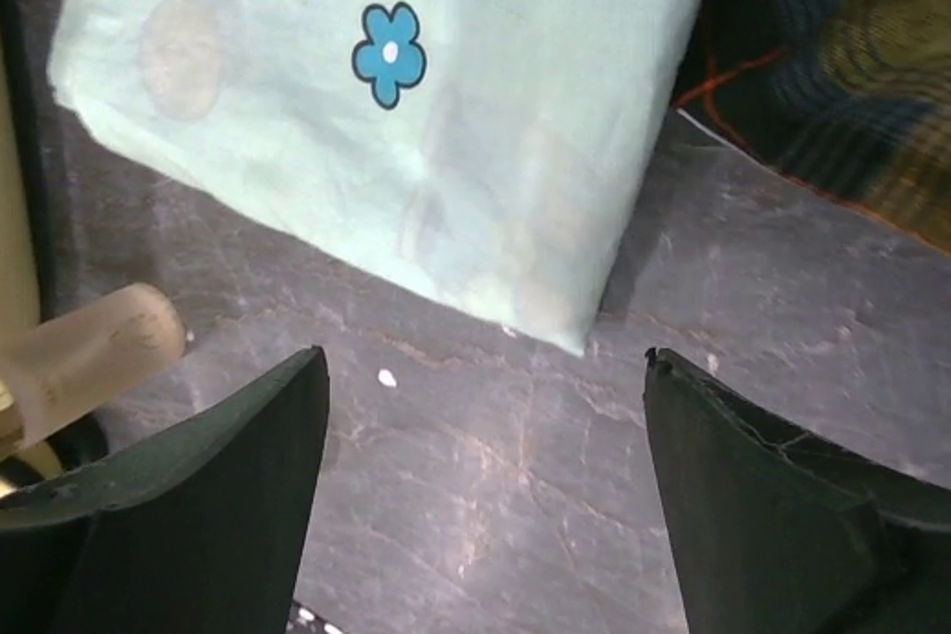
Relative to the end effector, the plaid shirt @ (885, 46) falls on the right.
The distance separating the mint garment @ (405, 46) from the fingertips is 8.2 cm.
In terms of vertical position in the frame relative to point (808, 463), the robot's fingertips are further up.
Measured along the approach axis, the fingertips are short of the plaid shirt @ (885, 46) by 1.0 cm.
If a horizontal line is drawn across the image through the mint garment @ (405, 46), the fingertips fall below it.
